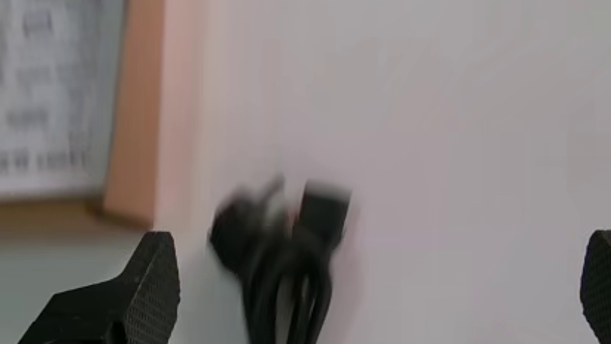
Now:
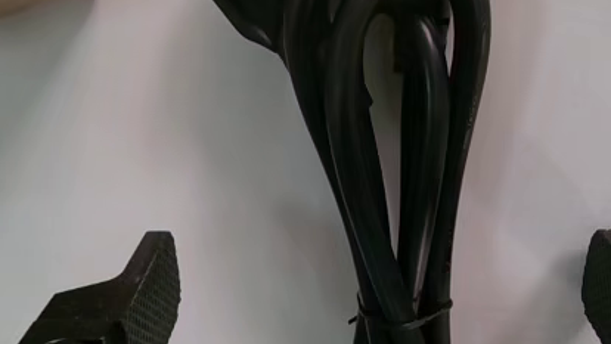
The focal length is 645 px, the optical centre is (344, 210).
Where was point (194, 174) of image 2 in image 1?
[222, 307]
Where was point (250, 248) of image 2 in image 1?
out of view
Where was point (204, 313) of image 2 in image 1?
out of view
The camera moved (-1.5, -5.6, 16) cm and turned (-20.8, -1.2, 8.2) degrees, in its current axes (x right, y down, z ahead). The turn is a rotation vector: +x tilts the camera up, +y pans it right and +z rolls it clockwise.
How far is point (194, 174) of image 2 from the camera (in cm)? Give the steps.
Match in image 1: (222, 307)
Lens distortion: small
Corrected for the turn = (222, 307) rotated by (20.8, 1.2, -8.2) degrees = (233, 87)
Parallax in y = 87 − 174 = -87 px
Pixels from centre = 87 − 210 = -123 px
Depth = (focal length × move down − pixels from centre × move ahead) ÷ parallax = (645 × (-5.6) − (-123) × 16) ÷ (-87) = (-3612 − (-1968)) ÷ (-87) = -1644 ÷ (-87) = 18.9 cm
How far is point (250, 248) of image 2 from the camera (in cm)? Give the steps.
Match in image 1: out of view, so can't triangulate
Estimated depth ≈ 19.4 cm
